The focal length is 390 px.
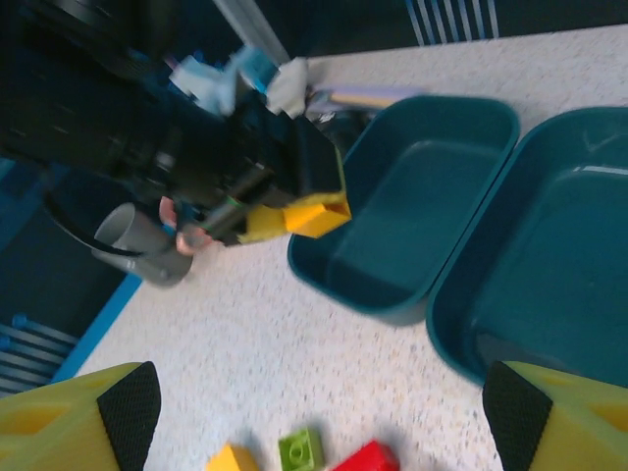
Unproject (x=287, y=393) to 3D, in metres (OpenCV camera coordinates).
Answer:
(-0.029, 0.156, 0.386)

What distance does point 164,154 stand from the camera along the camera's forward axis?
0.636ft

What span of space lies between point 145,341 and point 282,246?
9.51 inches

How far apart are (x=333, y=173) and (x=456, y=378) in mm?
201

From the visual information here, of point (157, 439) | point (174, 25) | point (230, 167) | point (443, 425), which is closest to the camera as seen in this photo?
point (174, 25)

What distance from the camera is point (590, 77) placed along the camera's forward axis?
402 millimetres

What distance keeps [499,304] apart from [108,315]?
23.29 inches

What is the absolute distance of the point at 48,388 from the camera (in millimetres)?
76

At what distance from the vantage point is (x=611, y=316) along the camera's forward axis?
0.28m

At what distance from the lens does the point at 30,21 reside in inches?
5.99

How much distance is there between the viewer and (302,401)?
0.37m

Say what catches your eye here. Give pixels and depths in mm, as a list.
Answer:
- grey cup (165,261): 539 mm

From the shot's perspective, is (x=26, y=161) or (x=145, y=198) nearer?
(x=26, y=161)

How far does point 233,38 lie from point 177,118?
2.041 feet

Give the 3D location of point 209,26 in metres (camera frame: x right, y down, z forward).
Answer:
(-0.191, -0.384, 0.685)

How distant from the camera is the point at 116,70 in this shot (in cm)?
17.2

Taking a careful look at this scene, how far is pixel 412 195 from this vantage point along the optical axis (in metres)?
0.43

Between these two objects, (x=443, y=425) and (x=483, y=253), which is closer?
(x=443, y=425)
